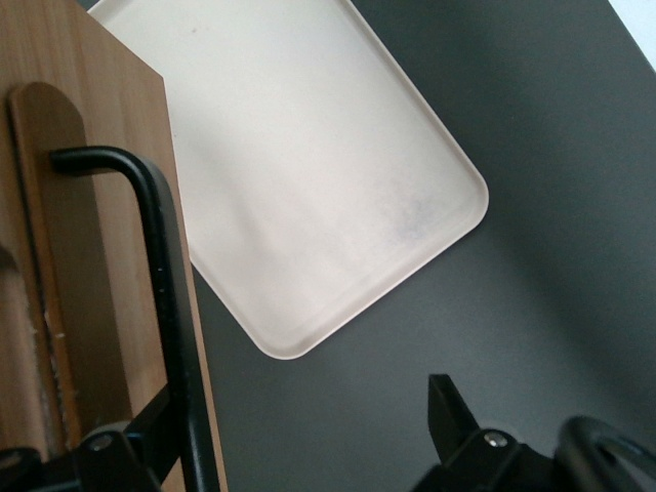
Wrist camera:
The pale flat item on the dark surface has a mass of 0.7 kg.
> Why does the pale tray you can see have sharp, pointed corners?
It doesn't, as the corners of the pale tray that are in view are rounded.
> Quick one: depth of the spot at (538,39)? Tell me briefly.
Maybe 36.2 cm.
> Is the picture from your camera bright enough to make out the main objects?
Yes, the lighting is somewhat dim and uneven, but the main objects are still easy to make out.
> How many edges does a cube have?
A cube has 12 edges.
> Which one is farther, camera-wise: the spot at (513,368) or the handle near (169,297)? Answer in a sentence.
The spot at (513,368) is further.
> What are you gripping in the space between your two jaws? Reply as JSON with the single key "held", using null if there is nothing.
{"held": null}
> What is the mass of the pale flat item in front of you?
Its mass is 0.7 kg.
